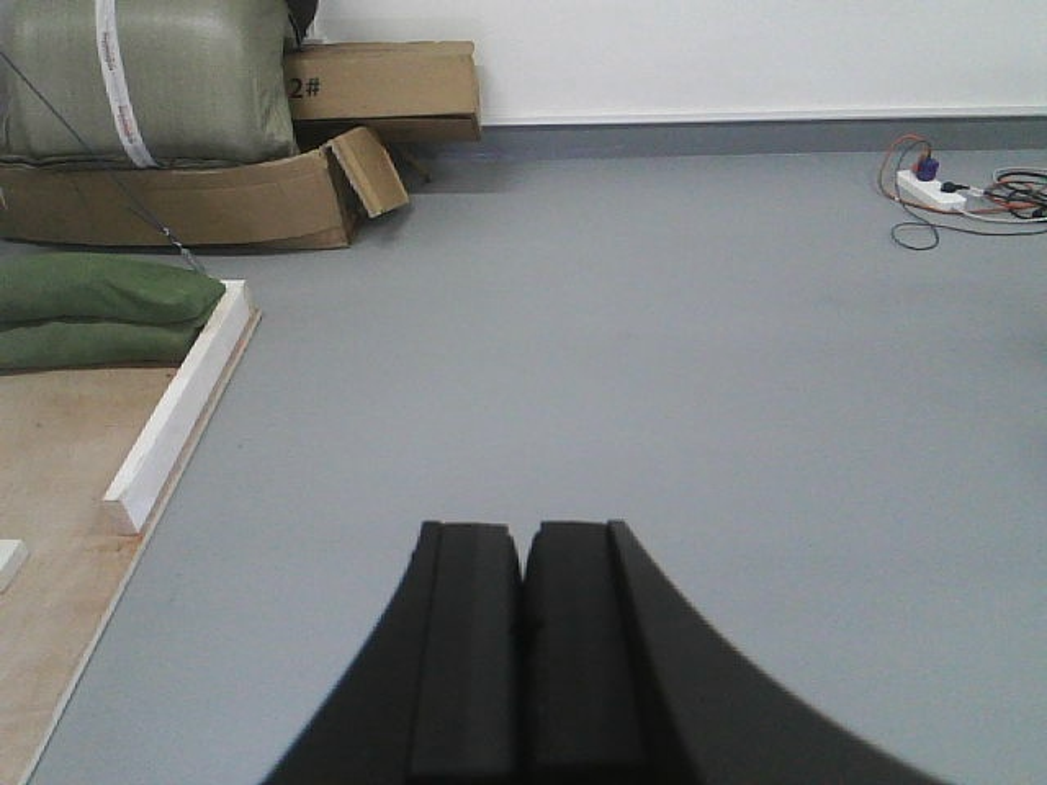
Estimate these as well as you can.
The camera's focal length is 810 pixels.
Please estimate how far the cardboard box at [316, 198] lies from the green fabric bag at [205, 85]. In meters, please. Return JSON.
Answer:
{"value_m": 0.343}
